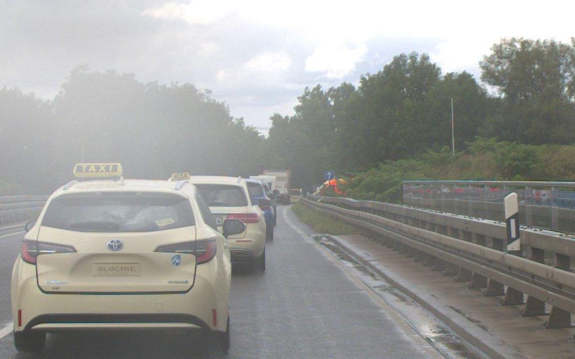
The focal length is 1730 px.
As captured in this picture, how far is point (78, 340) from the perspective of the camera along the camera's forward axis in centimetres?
1300

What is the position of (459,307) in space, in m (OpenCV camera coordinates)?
(1.86, 1.38, 18.65)

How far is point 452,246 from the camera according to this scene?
23.2 metres

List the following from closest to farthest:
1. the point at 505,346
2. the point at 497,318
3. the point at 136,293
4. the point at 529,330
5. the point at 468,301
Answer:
1. the point at 136,293
2. the point at 505,346
3. the point at 529,330
4. the point at 497,318
5. the point at 468,301

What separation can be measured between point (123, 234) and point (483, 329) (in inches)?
178

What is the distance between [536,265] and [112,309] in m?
4.42

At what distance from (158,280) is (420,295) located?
8.77m

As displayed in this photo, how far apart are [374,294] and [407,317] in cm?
316

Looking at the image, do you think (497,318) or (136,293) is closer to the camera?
(136,293)

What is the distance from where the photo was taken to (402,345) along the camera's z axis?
51.3 feet

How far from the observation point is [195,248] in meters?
13.1

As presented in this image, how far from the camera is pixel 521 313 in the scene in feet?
57.1

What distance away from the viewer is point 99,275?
13.1m

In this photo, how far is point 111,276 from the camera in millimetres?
12974

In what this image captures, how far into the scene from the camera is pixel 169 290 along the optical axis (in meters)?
13.0

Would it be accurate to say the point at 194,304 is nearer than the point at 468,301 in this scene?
Yes

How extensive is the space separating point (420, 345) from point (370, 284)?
854 centimetres

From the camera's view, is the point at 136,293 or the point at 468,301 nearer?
the point at 136,293

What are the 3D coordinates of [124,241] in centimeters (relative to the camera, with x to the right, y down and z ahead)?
(-123, 47, 1304)

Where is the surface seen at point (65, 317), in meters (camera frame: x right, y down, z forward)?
(-1.67, 1.03, 12.97)

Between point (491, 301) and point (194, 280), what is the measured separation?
665 centimetres

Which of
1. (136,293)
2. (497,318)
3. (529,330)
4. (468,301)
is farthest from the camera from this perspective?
(468,301)

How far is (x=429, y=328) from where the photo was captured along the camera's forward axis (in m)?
16.7
